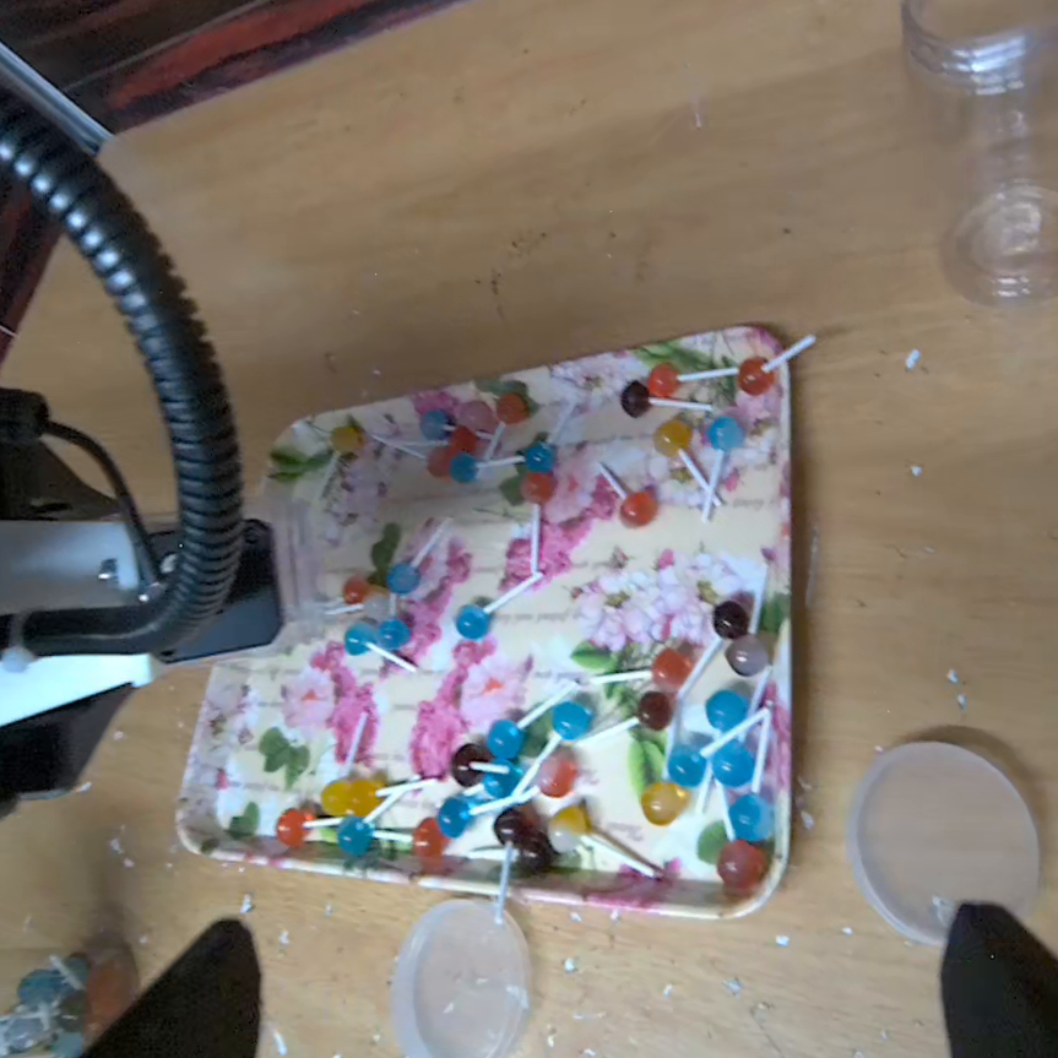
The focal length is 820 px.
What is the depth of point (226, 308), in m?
0.58
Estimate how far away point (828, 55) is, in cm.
40.6
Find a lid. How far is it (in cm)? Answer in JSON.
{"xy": [944, 840], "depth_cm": 25.3}
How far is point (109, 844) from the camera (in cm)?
42.9
